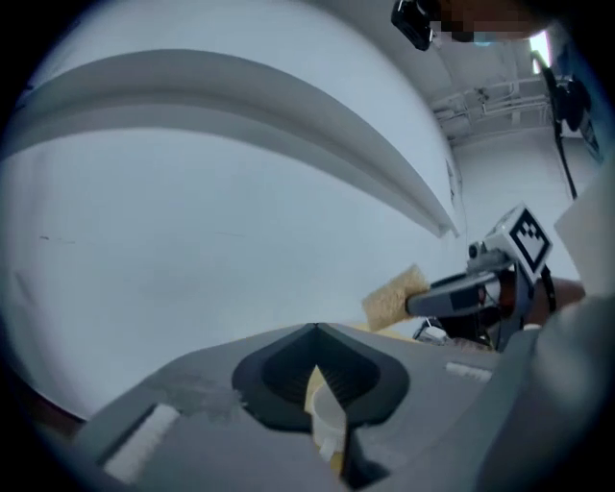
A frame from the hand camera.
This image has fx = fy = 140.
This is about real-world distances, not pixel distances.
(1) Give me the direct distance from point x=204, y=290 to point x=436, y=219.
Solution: approx. 176.1cm
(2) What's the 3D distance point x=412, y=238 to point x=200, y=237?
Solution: approx. 111.9cm
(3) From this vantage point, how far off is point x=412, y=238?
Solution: approx. 86.4cm
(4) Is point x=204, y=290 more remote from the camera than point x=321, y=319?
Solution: nope
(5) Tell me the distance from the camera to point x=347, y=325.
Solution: approx. 57.4cm
